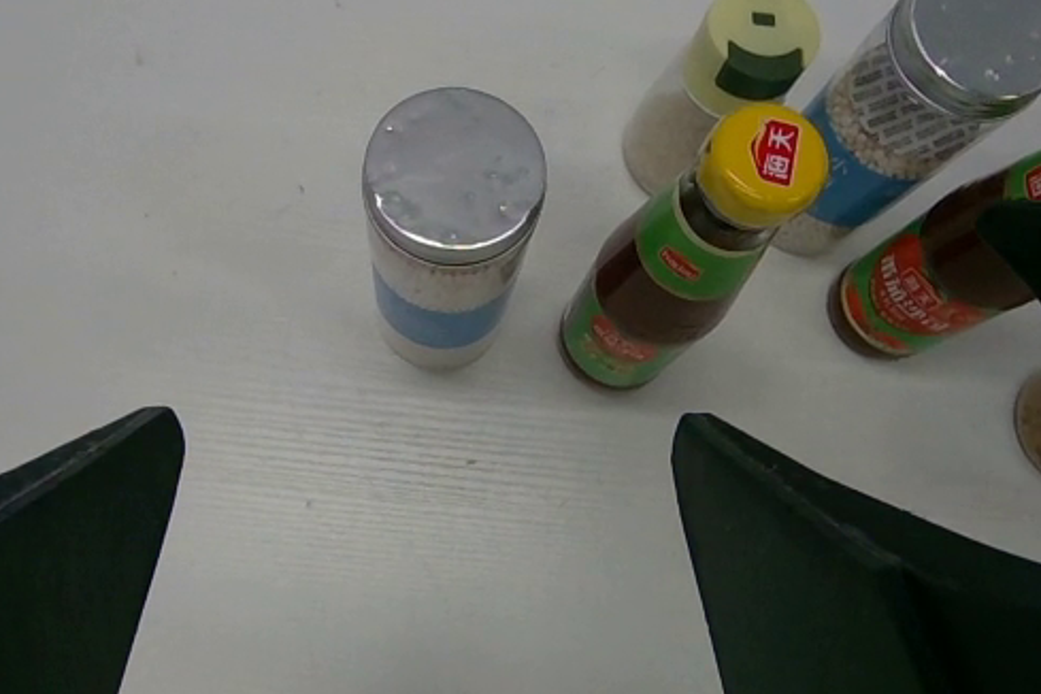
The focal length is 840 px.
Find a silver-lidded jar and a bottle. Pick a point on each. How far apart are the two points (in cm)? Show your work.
Silver-lidded jar: pixel (454, 169), depth: about 25.3 cm
Bottle: pixel (675, 265), depth: about 25.8 cm
Gap in the image plane: about 7.4 cm
Depth gap = 25.8 - 25.3 = 0.5 cm
Straight-line distance = sqrt(gap in the image plane^2 + depth gap^2) = sqrt(7.4^2 + 0.5^2) = 7.4 cm
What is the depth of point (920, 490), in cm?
38.3
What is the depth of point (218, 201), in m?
0.405
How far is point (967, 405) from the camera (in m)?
0.396
